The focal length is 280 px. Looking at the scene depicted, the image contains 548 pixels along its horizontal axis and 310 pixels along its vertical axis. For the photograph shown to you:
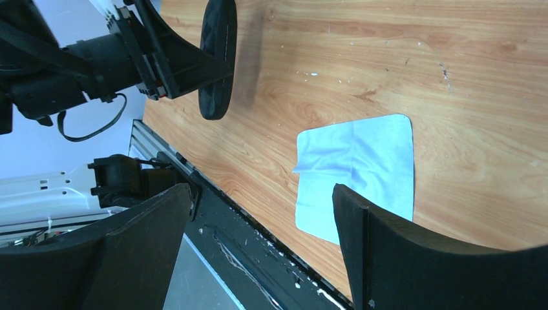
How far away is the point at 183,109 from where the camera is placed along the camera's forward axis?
56.2 centimetres

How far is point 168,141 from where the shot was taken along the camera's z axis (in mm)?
610

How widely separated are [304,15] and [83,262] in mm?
345

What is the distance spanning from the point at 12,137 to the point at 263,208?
2.050 ft

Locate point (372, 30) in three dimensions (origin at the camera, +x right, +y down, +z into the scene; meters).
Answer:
(0.101, -0.123, 0.274)

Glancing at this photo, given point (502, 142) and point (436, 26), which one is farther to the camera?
point (436, 26)

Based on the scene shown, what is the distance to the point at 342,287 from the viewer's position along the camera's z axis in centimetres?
29.3

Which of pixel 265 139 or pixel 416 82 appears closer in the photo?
pixel 416 82

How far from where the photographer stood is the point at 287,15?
358 mm

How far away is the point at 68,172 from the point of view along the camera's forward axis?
1.427 ft

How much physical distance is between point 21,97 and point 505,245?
41.0cm

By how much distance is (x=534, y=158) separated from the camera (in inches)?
7.42

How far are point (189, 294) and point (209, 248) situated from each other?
0.126 metres

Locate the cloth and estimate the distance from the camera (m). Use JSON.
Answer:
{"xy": [362, 162], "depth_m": 0.279}

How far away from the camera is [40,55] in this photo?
0.223 m

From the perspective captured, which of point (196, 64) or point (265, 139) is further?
point (265, 139)

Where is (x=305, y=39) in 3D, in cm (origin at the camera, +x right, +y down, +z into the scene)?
(4.2, -13.8, 33.6)

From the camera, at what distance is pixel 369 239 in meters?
0.095
